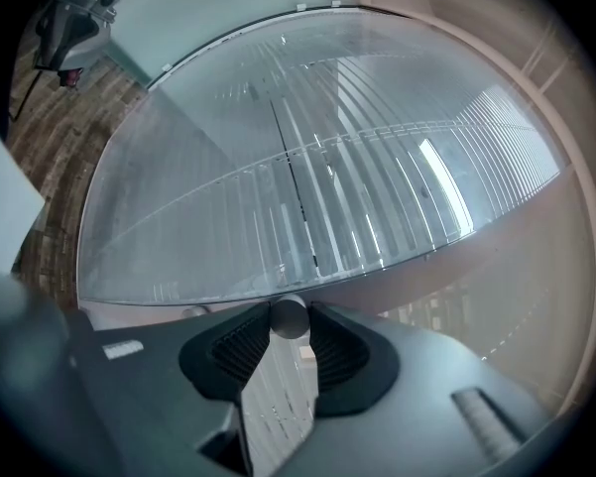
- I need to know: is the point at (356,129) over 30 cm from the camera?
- No
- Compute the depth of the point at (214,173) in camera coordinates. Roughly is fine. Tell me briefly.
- The camera depth at the point at (214,173) is 18 cm.
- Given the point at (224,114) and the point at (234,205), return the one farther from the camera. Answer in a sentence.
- Depth comparison of the point at (224,114) and the point at (234,205): the farther is the point at (224,114).
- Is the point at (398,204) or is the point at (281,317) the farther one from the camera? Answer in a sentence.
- Between the point at (398,204) and the point at (281,317), the object deeper in the scene is the point at (398,204).
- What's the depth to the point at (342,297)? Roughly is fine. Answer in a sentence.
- In camera coordinates, the point at (342,297) has a depth of 11 cm.
